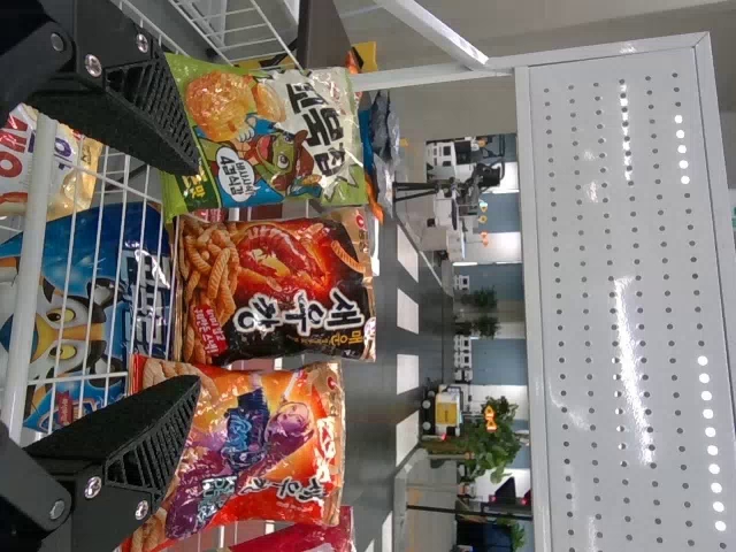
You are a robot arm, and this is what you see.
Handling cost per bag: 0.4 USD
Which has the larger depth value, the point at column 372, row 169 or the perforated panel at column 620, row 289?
Of the pair the point at column 372, row 169 and the perforated panel at column 620, row 289, the one farther out is the point at column 372, row 169.
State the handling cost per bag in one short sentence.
The handling cost is 0.4 USD per bag.
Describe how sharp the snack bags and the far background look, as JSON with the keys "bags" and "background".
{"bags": "fairly sharp", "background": "softer"}
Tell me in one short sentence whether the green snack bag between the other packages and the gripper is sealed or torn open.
The green snack bag looks sealed.
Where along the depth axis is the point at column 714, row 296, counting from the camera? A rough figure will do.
The picture puts the point at column 714, row 296 at a depth of 43 centimeters.
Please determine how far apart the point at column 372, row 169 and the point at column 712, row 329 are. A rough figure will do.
The segment joining the point at column 372, row 169 and the point at column 712, row 329 has a length of 135 centimeters.
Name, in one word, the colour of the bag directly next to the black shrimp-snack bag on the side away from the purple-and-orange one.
Green
